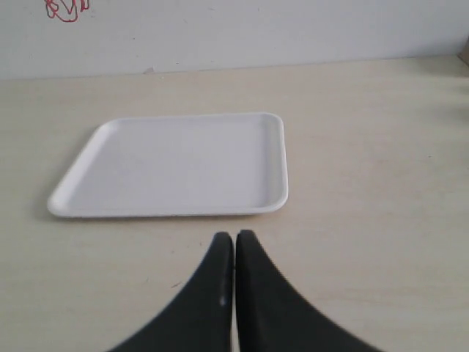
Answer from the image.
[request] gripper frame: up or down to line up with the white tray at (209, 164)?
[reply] down
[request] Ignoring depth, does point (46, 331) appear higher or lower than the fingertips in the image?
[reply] lower
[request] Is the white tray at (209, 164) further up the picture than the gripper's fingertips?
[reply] yes
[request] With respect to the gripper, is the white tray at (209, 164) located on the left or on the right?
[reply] left
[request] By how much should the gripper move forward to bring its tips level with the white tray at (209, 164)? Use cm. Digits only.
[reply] 30.8
